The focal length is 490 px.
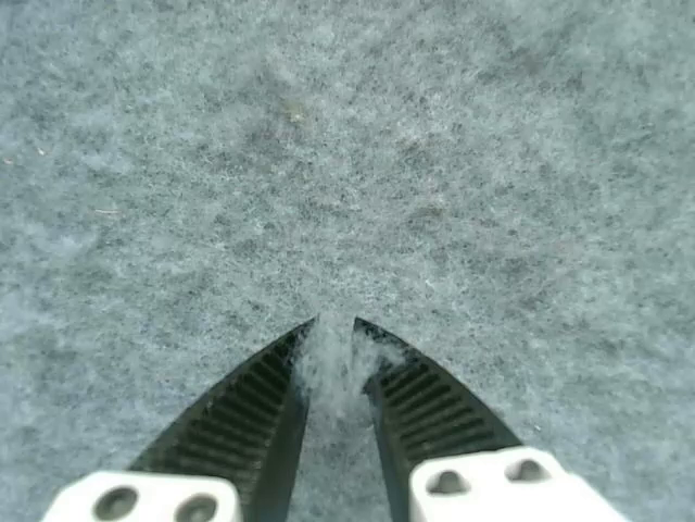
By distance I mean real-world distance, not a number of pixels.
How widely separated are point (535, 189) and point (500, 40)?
43 millimetres

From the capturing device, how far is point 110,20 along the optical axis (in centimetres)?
14.2

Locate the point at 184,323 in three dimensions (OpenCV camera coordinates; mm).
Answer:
(-45, 17, 136)

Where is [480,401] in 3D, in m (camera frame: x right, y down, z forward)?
(0.027, 0.028, 0.099)

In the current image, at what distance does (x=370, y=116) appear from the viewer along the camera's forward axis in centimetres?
13.8

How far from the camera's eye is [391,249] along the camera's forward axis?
0.443 ft

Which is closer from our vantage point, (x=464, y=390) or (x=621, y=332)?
(x=464, y=390)

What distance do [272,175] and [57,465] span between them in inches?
3.89

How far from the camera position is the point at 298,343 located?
121 millimetres

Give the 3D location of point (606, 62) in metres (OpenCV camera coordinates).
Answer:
(0.072, -0.055, 0.137)

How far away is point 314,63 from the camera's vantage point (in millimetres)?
139

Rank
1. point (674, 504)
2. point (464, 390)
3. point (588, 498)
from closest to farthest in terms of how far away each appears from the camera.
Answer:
point (588, 498)
point (464, 390)
point (674, 504)

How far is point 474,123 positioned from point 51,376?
0.136m

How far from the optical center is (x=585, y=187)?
0.135 m

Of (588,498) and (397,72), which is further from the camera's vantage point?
(397,72)

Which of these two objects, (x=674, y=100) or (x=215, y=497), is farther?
(x=674, y=100)

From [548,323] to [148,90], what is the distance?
0.423ft

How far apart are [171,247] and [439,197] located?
0.249ft

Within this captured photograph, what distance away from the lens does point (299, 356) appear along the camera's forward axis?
0.118 m

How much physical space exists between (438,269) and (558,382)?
44mm

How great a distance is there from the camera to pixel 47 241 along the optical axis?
0.454 feet

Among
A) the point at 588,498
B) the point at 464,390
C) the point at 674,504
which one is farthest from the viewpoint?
the point at 674,504

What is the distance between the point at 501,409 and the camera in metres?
0.132
